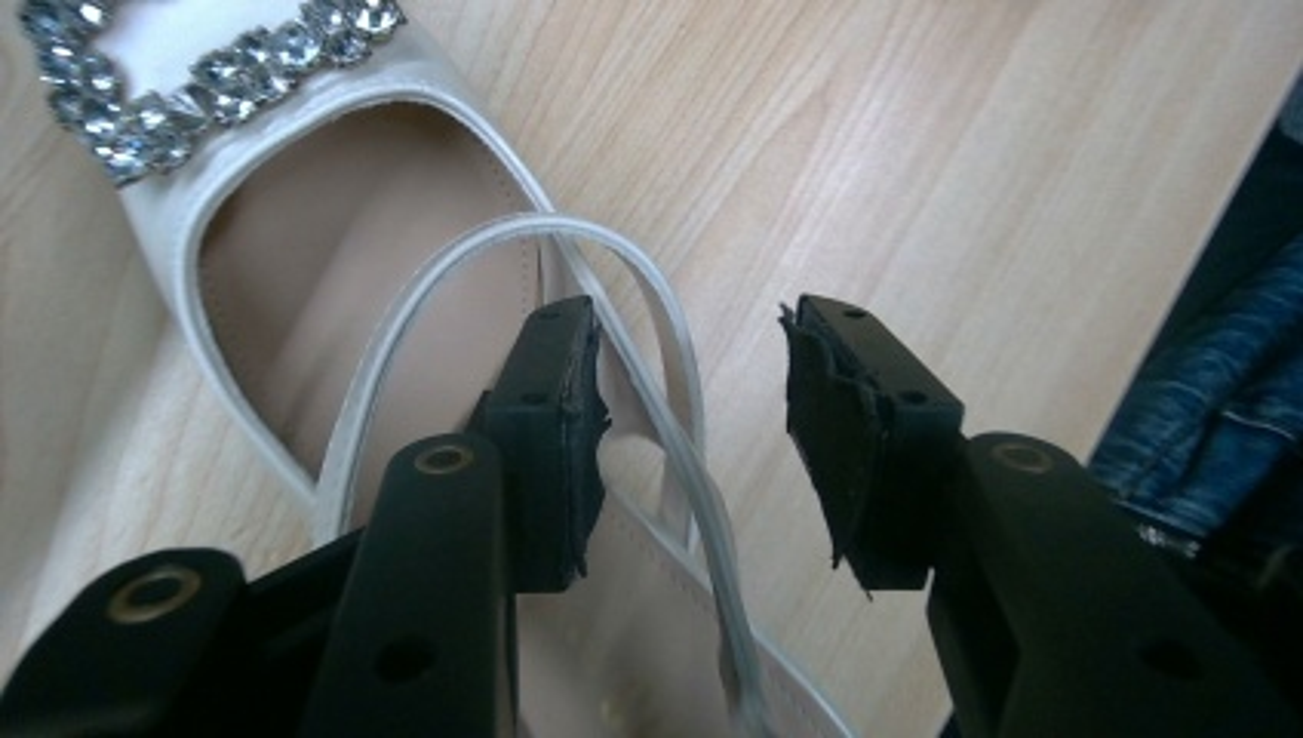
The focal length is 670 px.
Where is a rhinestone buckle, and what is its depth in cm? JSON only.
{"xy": [142, 130], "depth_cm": 12.3}
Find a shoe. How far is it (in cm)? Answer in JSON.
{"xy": [314, 161], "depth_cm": 15.0}
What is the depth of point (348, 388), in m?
0.154
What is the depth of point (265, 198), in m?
0.149
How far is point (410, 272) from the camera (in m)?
0.155
